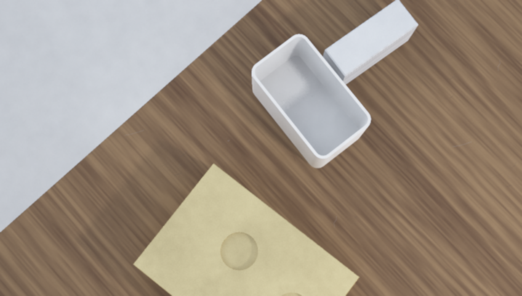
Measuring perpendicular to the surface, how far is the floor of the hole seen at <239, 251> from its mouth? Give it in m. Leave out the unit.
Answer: 0.005
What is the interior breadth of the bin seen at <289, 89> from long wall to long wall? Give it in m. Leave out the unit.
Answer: 0.056
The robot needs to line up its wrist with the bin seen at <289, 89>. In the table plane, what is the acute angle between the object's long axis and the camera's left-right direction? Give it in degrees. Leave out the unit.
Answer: 52
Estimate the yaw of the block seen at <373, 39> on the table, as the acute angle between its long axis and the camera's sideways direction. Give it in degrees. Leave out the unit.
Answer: 36
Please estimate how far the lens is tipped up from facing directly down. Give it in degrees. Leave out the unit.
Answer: 10
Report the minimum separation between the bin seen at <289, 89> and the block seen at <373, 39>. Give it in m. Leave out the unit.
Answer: 0.008
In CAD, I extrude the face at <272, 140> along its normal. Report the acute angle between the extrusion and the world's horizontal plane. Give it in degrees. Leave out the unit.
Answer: 90
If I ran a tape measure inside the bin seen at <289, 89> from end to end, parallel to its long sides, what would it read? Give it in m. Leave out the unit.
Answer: 0.102
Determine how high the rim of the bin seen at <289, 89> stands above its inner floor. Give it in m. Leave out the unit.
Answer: 0.058
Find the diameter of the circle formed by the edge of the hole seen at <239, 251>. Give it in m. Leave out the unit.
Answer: 0.033
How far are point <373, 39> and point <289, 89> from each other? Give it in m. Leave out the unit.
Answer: 0.096
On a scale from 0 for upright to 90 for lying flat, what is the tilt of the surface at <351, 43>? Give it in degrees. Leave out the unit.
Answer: 90
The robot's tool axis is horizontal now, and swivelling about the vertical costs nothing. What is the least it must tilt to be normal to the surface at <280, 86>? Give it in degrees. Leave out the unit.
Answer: 90
